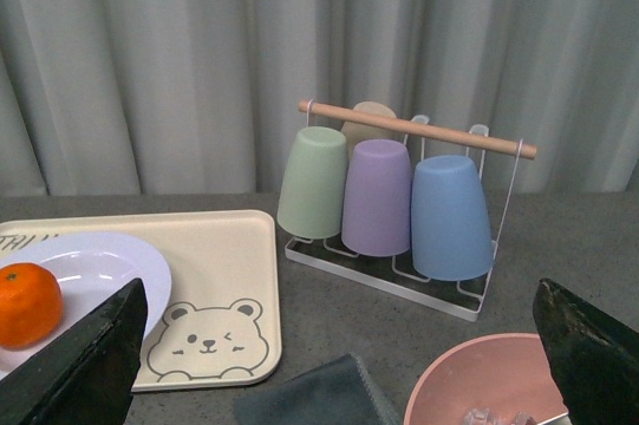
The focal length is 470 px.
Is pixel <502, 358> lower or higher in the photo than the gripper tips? lower
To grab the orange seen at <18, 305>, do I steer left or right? left
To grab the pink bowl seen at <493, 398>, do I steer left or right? right
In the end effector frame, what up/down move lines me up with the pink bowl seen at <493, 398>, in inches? 9.9 inches down
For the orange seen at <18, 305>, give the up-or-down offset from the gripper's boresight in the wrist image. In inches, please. 9.6 inches down
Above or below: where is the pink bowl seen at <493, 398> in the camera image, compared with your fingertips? below
